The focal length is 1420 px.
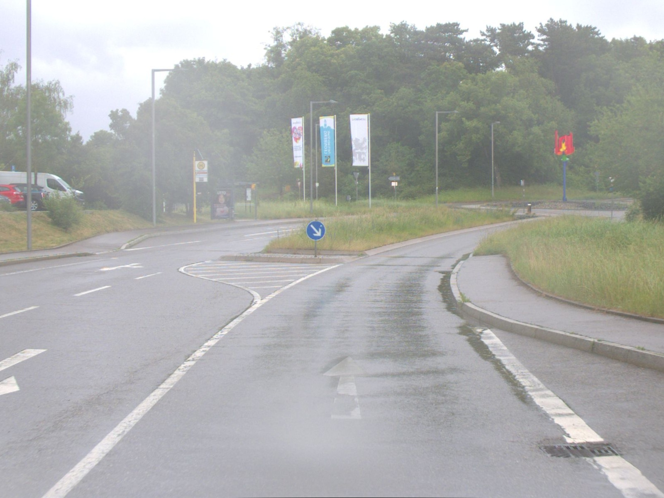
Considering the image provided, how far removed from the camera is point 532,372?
48.0ft

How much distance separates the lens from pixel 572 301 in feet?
74.0

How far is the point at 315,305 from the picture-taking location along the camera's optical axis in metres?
43.2

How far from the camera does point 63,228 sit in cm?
5441

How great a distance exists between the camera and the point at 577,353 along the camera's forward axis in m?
16.2

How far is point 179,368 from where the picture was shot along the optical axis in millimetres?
14271

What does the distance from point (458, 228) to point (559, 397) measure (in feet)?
211

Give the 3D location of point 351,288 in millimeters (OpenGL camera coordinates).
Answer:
(595, -1176, -43110)

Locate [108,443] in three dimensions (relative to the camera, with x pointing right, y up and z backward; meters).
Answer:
(-1.53, -1.32, -9.73)

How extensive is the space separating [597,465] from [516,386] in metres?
3.88

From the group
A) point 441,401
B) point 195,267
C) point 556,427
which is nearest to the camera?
point 556,427

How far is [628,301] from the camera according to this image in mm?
20552

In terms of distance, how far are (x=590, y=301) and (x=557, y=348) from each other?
5.23 metres

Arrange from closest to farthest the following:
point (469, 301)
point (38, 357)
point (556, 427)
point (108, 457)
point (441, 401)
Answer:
point (108, 457), point (556, 427), point (441, 401), point (38, 357), point (469, 301)

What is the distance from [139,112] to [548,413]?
6712cm

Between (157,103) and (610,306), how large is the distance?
59.1 meters

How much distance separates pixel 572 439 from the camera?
33.6ft

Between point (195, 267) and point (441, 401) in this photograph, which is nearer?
point (441, 401)

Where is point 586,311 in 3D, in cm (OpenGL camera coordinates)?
(371, -90, -2069)

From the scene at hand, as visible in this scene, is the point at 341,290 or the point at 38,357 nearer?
the point at 38,357

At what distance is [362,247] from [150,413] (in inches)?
1541

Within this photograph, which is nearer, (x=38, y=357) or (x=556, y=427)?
(x=556, y=427)

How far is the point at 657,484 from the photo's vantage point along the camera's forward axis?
27.5 feet
